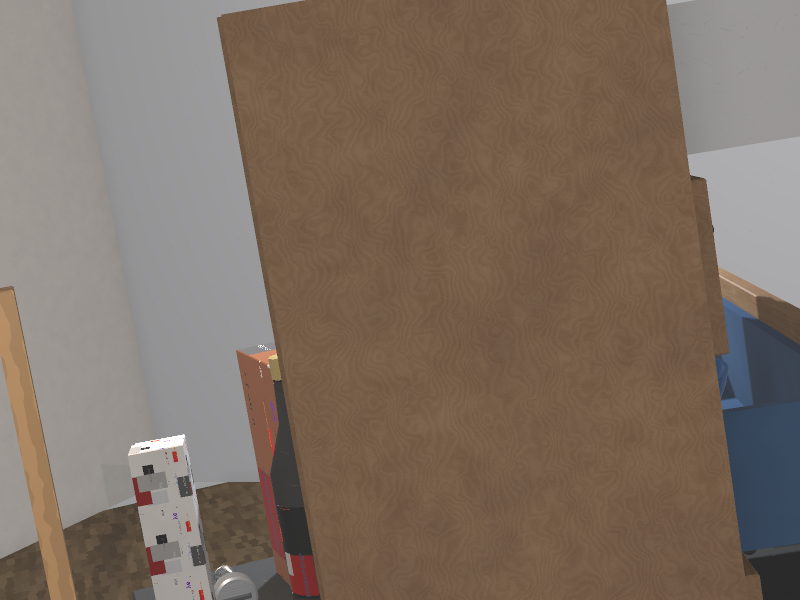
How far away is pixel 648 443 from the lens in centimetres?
74.0

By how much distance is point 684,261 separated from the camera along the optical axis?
0.727 m

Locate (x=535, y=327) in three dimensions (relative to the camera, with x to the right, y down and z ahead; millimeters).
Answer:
(74, 15, 733)

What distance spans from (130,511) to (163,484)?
449.6 centimetres

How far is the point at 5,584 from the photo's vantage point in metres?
4.695

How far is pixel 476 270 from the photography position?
730 millimetres

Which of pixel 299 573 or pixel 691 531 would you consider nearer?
pixel 691 531

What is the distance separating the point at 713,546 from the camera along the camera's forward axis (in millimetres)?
747

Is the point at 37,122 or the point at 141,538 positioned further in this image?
the point at 37,122

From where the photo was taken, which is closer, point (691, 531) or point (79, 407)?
point (691, 531)

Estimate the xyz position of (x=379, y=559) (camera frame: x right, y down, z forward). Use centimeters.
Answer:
(-1.1, 14.5, 75.3)

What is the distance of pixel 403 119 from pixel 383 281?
8.8cm

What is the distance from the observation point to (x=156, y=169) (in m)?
5.496

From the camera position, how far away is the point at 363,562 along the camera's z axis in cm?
75.3

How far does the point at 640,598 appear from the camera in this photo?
0.752 metres

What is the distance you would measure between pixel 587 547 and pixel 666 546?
4.4cm

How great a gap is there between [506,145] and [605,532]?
220 mm
